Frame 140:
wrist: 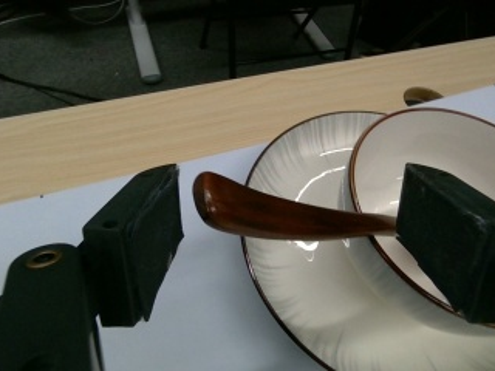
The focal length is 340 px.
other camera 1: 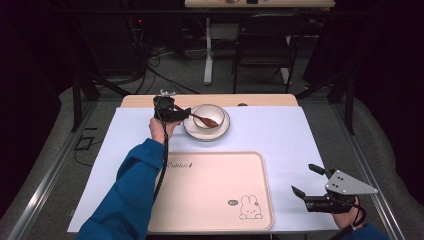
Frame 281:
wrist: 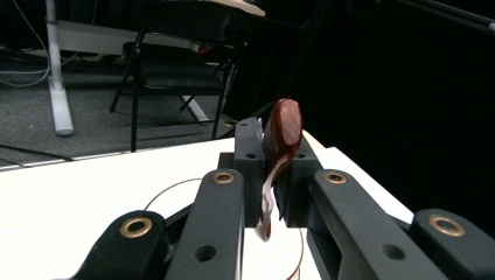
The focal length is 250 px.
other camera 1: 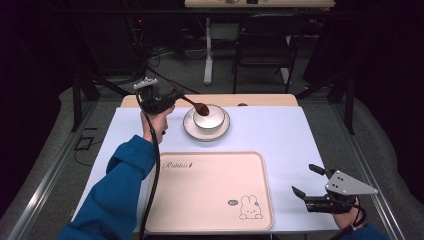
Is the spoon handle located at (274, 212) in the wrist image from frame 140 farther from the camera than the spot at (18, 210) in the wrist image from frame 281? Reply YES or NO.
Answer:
NO
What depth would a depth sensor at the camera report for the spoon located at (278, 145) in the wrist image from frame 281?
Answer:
77 mm
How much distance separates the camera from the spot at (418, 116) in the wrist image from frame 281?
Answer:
993 mm
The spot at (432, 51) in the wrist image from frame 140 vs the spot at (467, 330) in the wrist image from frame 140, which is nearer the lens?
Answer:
the spot at (467, 330) in the wrist image from frame 140
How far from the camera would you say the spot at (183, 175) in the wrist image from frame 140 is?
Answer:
234 mm
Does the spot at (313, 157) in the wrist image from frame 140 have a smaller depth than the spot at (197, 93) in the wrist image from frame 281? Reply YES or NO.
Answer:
YES
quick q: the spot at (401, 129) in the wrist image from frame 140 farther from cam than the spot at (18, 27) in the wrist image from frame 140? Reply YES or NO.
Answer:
NO
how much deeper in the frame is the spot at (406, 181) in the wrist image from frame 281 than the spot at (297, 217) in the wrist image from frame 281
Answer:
967 mm
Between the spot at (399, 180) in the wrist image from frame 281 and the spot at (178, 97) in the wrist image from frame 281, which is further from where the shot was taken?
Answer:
the spot at (178, 97) in the wrist image from frame 281
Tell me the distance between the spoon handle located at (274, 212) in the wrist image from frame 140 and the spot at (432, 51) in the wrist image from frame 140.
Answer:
391 mm
